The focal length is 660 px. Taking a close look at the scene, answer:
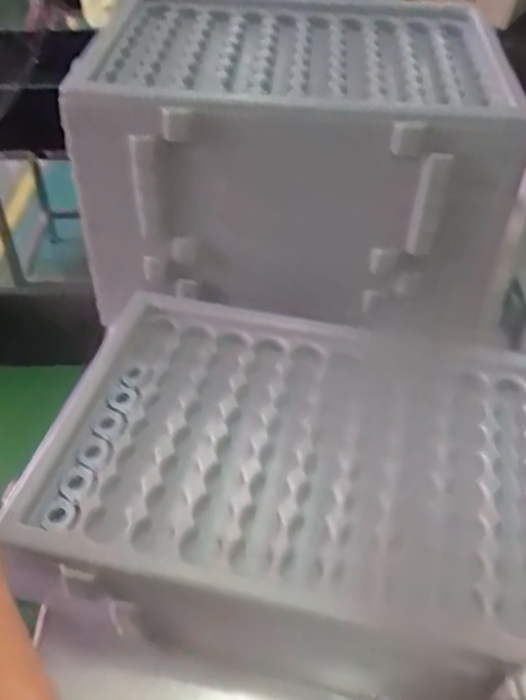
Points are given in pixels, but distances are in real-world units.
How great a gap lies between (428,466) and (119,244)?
37.1 centimetres

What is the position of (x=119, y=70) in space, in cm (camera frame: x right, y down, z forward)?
(-13.9, -27.0, 65.1)

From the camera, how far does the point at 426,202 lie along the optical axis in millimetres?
631

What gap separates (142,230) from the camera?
2.136 feet

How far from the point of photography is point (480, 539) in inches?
18.30

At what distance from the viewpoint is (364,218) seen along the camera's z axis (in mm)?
629

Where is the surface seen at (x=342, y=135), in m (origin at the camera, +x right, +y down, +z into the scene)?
(0.068, -0.182, 0.568)

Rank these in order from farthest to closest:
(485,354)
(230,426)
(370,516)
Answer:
(485,354) → (230,426) → (370,516)

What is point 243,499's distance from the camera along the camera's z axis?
1.611ft

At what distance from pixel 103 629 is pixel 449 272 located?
0.439 m

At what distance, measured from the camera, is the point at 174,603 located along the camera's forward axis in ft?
1.429

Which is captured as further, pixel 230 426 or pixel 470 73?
pixel 470 73

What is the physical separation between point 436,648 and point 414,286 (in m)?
0.362

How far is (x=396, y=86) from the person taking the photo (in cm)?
63.5

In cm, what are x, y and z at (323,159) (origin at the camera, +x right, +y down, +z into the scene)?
(5.3, -16.8, 58.9)

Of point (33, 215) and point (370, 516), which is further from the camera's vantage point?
point (33, 215)

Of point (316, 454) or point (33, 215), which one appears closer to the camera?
point (316, 454)

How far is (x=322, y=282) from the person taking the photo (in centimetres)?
68.2

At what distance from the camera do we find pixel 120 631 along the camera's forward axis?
1.548 feet

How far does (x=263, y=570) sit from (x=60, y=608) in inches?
5.82

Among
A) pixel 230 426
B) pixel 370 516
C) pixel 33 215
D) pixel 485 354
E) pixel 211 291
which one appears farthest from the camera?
pixel 33 215

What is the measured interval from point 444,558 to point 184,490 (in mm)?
197

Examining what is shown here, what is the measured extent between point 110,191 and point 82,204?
0.107ft
